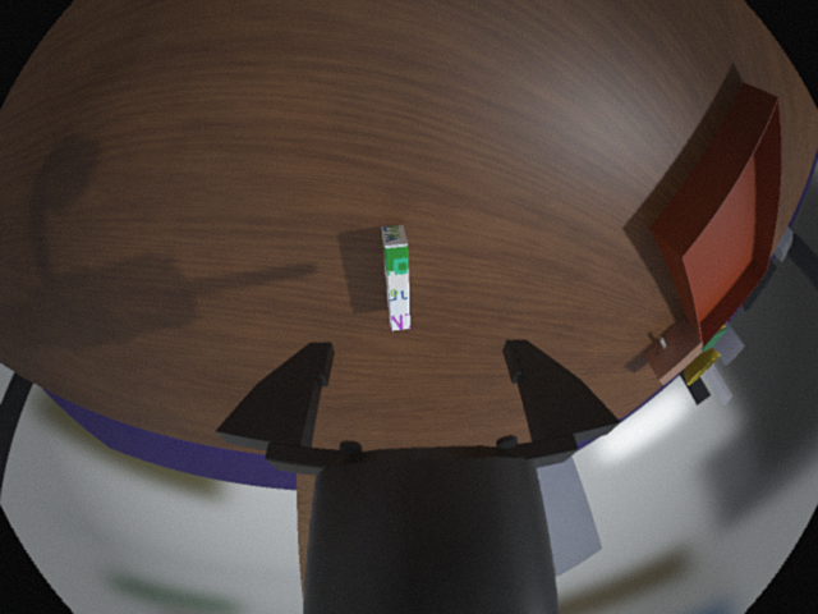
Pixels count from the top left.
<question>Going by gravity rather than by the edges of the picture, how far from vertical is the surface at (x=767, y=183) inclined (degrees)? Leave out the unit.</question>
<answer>0</answer>
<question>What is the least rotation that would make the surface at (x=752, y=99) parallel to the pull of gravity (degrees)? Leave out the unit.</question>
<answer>0</answer>
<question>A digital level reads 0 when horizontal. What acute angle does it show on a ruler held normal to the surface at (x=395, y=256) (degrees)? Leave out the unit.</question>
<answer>90</answer>
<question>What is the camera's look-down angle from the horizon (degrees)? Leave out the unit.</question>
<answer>45</answer>
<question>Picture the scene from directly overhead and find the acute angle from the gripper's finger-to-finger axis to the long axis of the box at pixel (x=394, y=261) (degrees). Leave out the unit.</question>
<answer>89</answer>
